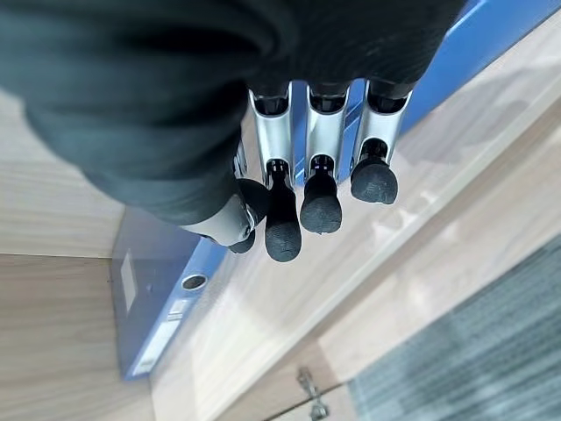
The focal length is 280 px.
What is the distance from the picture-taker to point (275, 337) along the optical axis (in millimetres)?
266

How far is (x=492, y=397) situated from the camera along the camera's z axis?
1.550ft

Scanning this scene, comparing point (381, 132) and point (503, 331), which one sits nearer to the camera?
point (381, 132)

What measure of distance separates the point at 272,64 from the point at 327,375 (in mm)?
689

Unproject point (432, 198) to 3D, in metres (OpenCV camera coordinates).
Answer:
(0.114, -0.018, 0.191)

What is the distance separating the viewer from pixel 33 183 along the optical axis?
38.7cm

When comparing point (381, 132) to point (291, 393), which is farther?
point (291, 393)

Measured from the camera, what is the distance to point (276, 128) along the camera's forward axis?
0.383ft

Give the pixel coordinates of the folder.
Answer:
(162, 297)

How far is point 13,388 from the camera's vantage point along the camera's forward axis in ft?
1.059

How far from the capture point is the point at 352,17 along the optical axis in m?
0.056

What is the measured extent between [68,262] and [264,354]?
1.322 feet

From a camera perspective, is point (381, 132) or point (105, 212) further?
point (105, 212)

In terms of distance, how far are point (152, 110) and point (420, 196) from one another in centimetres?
19.7

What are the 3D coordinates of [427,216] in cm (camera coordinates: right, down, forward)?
(11.2, -0.6, 19.3)

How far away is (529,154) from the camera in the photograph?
17.01 inches

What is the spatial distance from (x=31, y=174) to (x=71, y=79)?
0.456 m

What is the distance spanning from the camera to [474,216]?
481 millimetres
